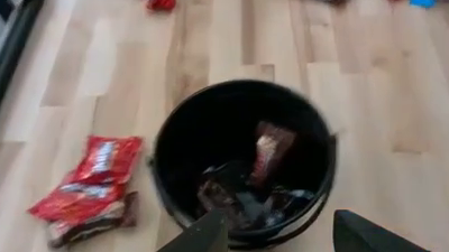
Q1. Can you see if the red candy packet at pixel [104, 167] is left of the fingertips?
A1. Yes

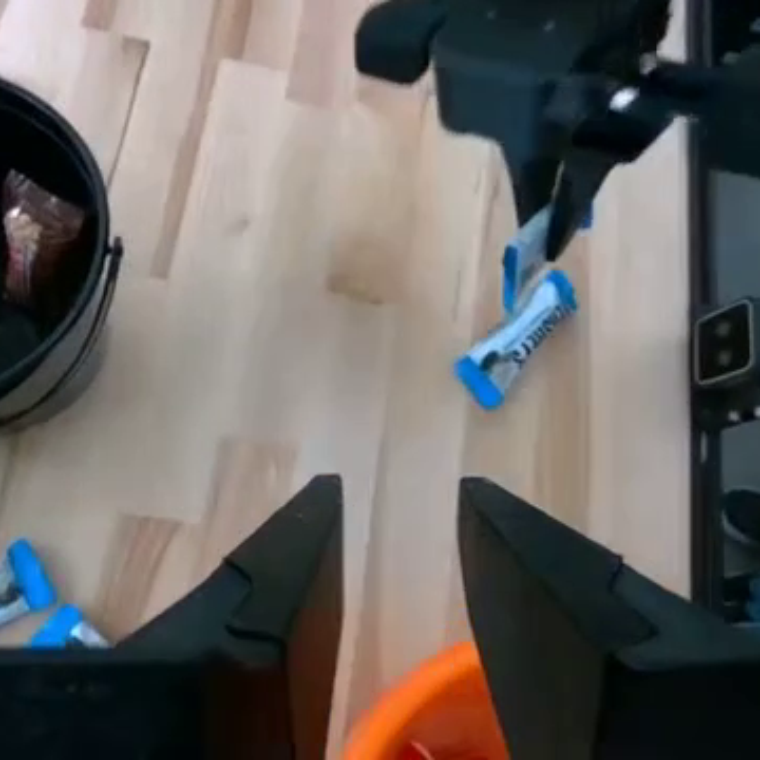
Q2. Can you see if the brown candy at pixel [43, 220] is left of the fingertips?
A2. Yes

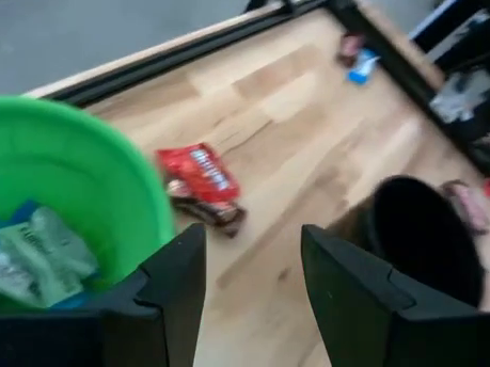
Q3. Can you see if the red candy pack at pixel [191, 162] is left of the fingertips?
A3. Yes

